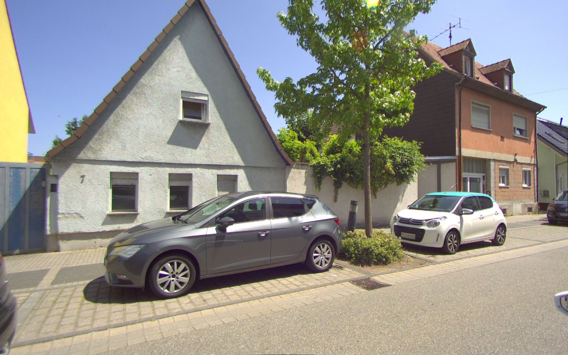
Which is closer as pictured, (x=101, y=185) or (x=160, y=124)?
(x=101, y=185)

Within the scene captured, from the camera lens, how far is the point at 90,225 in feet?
23.5

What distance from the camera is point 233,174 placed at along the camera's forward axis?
29.9 ft

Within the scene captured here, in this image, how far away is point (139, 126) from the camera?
7.73 meters

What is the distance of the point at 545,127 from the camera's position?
25.3 meters

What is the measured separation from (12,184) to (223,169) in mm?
4919

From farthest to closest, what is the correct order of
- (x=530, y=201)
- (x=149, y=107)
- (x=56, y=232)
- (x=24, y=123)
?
1. (x=530, y=201)
2. (x=24, y=123)
3. (x=149, y=107)
4. (x=56, y=232)

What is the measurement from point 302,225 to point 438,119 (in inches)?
535

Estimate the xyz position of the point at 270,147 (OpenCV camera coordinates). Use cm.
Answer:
(-53, -104, 967)

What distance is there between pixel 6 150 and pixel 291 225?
16.9m

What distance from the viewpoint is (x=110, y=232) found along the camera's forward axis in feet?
24.5

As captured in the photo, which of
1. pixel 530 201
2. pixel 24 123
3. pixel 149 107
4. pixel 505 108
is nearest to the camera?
pixel 149 107

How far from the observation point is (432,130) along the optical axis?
15.8 metres

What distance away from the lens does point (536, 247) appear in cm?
763

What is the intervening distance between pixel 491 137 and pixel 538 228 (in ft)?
24.8

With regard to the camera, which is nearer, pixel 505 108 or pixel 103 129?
pixel 103 129

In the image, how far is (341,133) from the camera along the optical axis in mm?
8143

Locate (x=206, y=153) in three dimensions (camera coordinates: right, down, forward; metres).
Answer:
(-2.34, -0.76, 8.60)

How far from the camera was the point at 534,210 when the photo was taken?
63.4 feet

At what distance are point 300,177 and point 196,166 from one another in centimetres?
355

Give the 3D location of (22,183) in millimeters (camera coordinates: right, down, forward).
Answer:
(-6111, 84, 6762)

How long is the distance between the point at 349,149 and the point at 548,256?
720cm

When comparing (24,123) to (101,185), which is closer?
(101,185)
